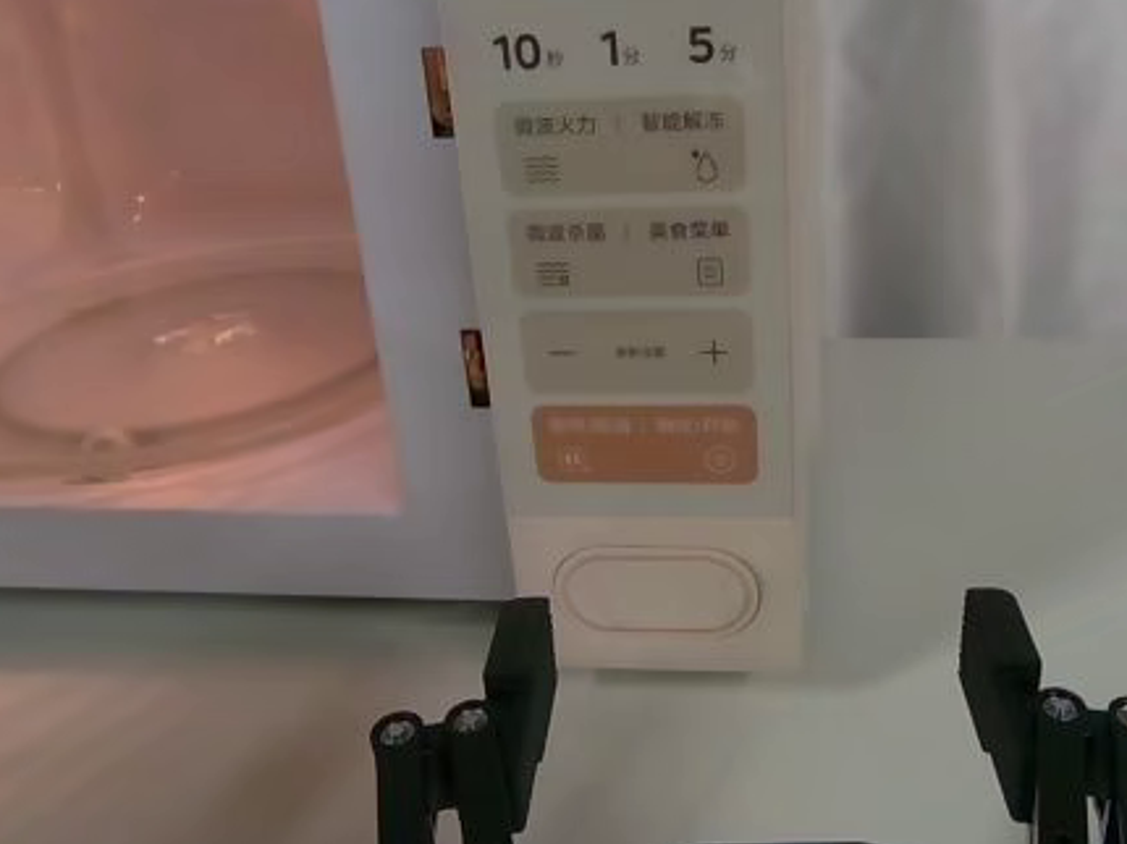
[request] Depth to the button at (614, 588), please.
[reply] 0.288 m.
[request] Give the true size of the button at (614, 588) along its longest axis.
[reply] 0.057 m.
